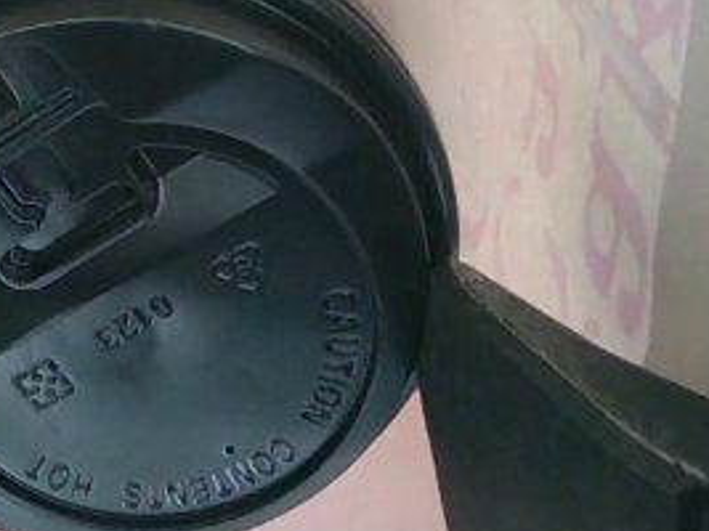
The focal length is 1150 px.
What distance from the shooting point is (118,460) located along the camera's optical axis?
15.0 cm

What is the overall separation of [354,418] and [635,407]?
5.5cm

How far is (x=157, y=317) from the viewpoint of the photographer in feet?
0.465

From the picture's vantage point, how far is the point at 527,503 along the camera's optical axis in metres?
0.112

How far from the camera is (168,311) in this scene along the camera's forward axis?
5.57 inches

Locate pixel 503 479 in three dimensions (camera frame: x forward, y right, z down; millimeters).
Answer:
(119, 14, 20)

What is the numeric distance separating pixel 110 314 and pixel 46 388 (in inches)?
0.53

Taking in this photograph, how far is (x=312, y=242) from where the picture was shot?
139mm

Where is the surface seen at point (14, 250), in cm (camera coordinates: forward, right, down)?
(13.5, -4.1, -0.2)

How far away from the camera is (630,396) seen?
10.4 cm

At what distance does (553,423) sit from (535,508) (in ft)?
0.034

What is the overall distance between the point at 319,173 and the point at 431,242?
0.018 metres

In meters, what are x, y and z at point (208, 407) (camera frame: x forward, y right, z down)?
(0.148, -0.019, 0.018)

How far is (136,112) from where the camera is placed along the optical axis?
129mm

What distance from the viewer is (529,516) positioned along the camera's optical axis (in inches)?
4.43

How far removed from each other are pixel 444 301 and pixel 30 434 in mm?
55

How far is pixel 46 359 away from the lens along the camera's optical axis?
14.2 cm
